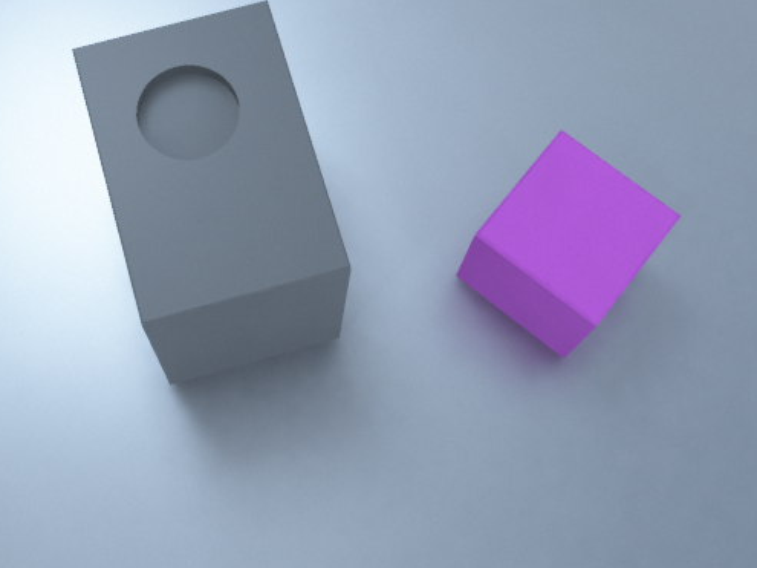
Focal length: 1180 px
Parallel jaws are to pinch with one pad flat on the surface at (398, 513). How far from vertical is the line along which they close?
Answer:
0 deg
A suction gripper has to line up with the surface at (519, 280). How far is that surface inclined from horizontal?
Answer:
90 deg
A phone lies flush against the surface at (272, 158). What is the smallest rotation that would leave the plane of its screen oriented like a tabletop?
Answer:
0 deg
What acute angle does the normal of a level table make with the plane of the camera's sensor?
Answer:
73 deg
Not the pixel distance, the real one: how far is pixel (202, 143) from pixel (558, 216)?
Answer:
9.1 cm
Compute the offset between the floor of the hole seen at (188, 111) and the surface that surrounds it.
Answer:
0.4 cm
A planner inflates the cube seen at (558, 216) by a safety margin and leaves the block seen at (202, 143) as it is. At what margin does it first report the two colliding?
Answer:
3.6 cm
